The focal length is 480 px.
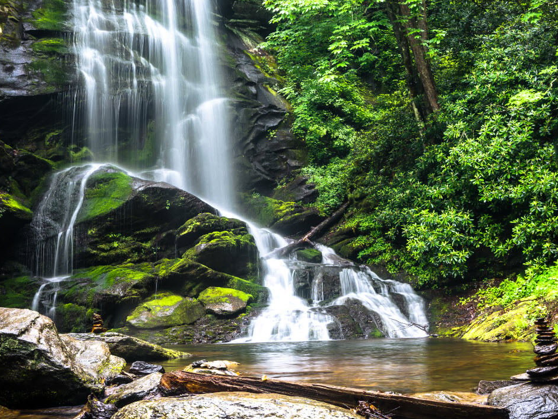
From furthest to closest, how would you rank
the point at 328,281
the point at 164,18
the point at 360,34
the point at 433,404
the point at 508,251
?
the point at 164,18, the point at 360,34, the point at 328,281, the point at 508,251, the point at 433,404

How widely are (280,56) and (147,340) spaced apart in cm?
1888

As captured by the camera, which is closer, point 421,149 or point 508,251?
point 508,251

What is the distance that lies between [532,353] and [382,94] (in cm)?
2029

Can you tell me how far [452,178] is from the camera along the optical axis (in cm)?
1491

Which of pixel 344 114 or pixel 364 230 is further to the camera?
pixel 344 114

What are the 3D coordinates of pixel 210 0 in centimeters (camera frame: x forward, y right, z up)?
(3002, -421, 1291)

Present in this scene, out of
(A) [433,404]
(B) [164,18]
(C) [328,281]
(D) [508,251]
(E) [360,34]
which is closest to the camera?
(A) [433,404]

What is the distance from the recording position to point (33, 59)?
2234 cm

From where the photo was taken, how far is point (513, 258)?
45.9ft

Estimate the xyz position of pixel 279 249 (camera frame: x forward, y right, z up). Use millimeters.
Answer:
(19461, 58, -1610)

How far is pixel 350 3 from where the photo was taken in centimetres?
1677

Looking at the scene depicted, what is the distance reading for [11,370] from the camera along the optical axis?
639cm

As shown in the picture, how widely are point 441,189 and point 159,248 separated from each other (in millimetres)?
10553

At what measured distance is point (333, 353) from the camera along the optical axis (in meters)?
10.6

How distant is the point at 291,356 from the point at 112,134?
667 inches

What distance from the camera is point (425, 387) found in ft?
20.2

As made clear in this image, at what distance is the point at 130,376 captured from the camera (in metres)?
7.32

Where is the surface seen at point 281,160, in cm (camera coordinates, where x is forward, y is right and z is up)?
(2492, 16, 254)

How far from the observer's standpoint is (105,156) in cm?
2334

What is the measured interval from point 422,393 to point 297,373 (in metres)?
2.94

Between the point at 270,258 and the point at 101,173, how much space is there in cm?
790

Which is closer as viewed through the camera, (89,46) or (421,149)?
(421,149)
